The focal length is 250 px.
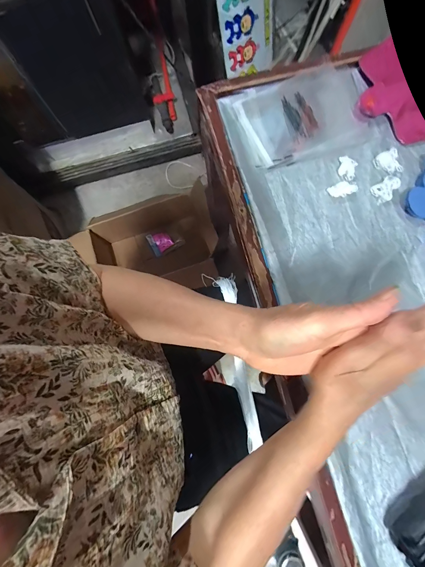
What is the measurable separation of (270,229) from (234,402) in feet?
1.264

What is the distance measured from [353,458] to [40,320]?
390mm

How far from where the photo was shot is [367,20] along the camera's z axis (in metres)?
0.657

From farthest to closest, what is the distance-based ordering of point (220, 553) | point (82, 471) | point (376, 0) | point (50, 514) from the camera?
point (376, 0)
point (220, 553)
point (82, 471)
point (50, 514)

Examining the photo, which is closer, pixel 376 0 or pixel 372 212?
pixel 372 212

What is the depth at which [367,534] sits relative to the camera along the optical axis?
0.300 meters

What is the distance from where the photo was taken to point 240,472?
0.932 feet

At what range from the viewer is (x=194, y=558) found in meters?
0.260

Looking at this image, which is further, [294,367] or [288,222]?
[288,222]

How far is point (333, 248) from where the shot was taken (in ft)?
1.219

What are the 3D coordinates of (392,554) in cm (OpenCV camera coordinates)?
(21.2, 31.8, 29.6)

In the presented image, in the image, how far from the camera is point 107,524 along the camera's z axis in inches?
7.92

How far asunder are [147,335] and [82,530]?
0.172 metres

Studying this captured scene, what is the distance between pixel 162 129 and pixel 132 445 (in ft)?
3.873

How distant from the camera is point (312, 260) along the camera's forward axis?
367 millimetres

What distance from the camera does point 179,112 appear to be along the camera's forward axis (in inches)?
48.91

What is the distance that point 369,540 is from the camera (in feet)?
0.981

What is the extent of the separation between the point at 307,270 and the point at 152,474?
1.031 feet

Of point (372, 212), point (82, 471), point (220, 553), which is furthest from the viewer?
point (372, 212)

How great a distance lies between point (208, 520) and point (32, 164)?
1.298 metres

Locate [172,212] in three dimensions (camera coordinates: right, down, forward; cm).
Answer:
(-16.8, -30.0, 106.0)

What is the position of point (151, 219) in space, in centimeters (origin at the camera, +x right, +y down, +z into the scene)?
(-26.0, -26.9, 106.7)

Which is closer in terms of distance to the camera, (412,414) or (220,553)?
(220,553)
